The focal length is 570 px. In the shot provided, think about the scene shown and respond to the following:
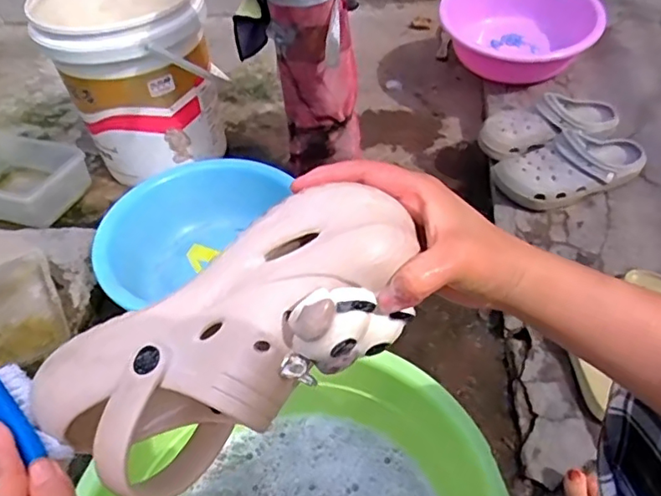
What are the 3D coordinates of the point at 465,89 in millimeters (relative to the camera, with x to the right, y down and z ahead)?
(388, -453, 1617)

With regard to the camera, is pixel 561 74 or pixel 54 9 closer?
pixel 54 9

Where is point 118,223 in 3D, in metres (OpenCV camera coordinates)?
(-0.384, -0.044, 1.050)

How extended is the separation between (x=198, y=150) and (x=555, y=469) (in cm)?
91.9

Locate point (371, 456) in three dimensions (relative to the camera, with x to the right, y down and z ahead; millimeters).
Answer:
(55, 279, 762)

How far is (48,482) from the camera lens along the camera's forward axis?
300 mm

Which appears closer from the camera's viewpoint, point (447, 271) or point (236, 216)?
point (447, 271)

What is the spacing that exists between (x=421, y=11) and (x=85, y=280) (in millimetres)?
1578

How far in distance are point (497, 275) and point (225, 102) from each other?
1345mm

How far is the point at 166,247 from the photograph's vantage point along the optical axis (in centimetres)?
110.2

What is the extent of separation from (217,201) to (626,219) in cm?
78.2

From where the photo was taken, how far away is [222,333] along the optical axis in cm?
30.1

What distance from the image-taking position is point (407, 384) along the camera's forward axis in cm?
69.9

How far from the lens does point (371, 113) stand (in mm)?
1511

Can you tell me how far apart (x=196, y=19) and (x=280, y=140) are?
1.228ft

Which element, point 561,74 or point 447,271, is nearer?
point 447,271

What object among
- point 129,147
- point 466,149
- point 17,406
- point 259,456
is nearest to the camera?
point 17,406

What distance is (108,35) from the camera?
3.251 ft

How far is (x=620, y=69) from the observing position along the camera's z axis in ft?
4.721

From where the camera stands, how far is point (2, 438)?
12.47 inches

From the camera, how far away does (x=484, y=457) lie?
2.027 ft

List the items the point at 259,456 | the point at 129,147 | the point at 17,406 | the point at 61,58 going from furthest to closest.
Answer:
the point at 129,147
the point at 61,58
the point at 259,456
the point at 17,406

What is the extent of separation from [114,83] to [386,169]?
0.904 meters
